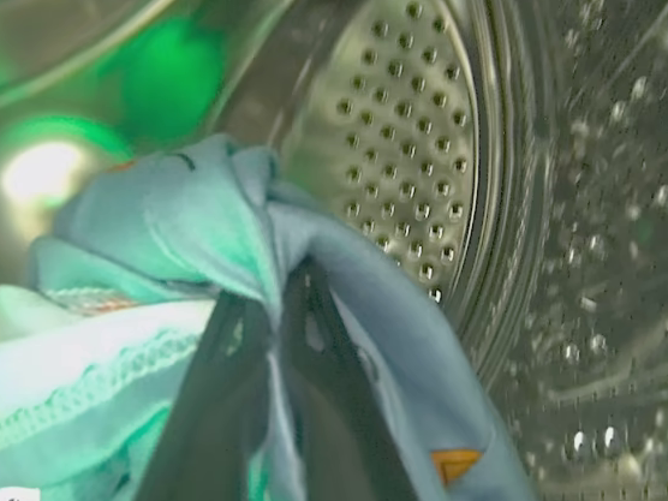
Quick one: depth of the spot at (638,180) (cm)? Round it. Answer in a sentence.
The spot at (638,180) appears at a camera distance of 27 cm.
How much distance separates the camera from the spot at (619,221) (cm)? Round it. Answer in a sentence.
Looking through the camera, the spot at (619,221) is about 28 cm away.
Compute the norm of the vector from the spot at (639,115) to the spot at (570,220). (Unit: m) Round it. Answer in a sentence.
A straight line from the spot at (639,115) to the spot at (570,220) would be 0.06 m long.
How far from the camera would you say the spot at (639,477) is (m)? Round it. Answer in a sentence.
The spot at (639,477) appears at a camera distance of 0.26 m.
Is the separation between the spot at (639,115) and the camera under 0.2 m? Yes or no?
no
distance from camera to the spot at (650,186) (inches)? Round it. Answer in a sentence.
From where the picture was taken, the spot at (650,186) is about 10 in away.
